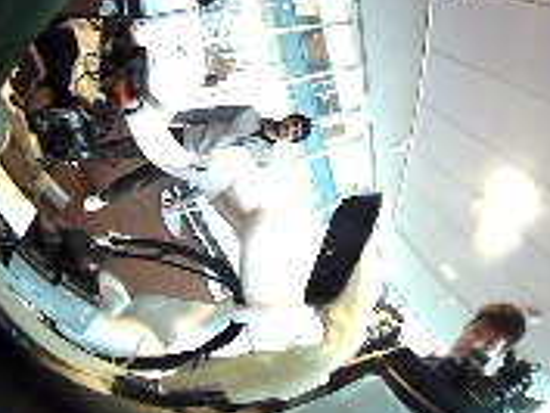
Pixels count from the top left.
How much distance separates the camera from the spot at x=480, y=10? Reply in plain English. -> It's about 73.3 centimeters away.
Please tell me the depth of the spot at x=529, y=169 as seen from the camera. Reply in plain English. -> That's 100.7 centimeters.
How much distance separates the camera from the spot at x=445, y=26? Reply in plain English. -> It's 104.2 centimeters away.
